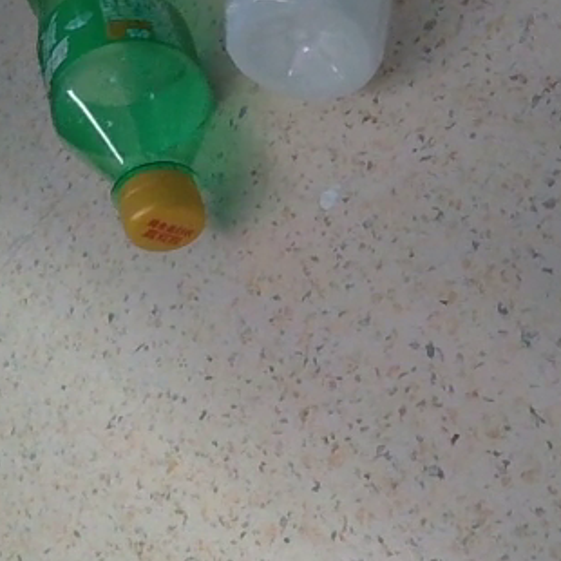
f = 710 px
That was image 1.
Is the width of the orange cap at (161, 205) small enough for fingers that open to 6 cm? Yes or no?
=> yes
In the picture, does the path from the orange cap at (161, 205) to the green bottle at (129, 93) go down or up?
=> up
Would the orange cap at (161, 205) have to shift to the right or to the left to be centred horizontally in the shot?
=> right
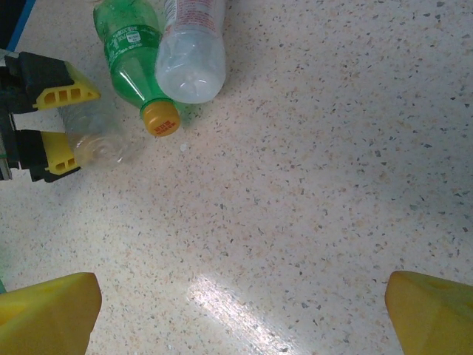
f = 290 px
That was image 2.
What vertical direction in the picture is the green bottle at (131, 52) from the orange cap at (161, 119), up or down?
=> up
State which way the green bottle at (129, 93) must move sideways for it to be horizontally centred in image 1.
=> right
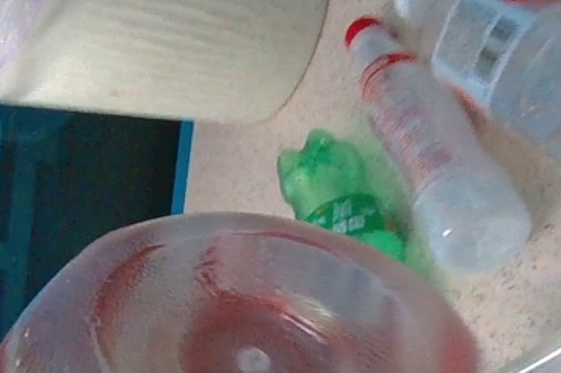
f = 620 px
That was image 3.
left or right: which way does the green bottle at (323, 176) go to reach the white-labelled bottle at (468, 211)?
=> right
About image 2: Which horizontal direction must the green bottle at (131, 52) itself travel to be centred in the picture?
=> right
